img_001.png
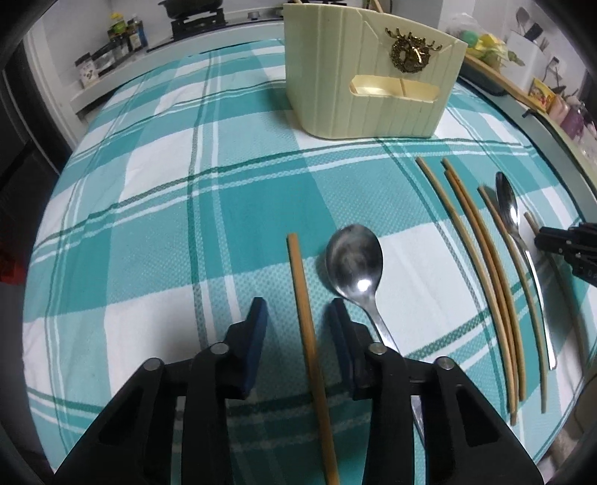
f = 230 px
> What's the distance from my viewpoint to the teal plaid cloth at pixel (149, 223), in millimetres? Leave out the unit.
152
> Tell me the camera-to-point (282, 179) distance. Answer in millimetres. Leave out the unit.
168
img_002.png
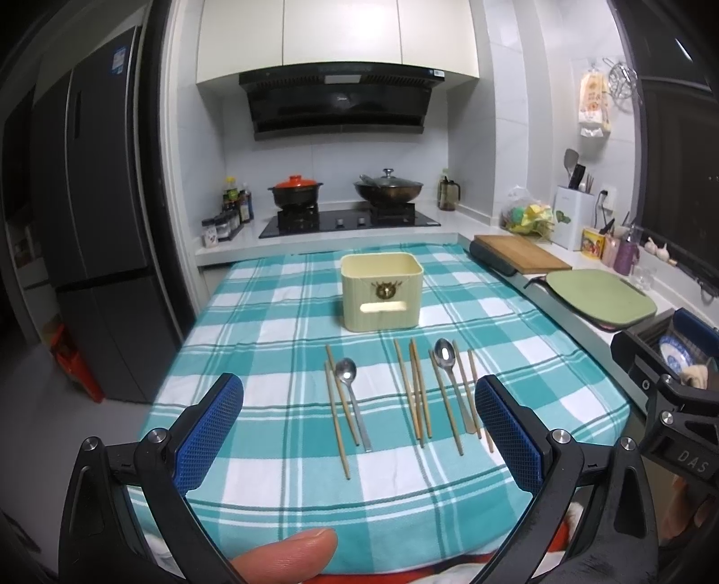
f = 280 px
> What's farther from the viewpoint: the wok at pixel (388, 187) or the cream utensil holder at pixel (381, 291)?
wok
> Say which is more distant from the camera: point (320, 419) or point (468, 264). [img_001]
point (468, 264)
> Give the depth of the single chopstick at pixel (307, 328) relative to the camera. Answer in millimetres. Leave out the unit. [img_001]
117
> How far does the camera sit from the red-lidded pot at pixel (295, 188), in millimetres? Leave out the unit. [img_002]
1085
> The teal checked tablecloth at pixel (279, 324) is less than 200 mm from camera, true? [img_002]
no
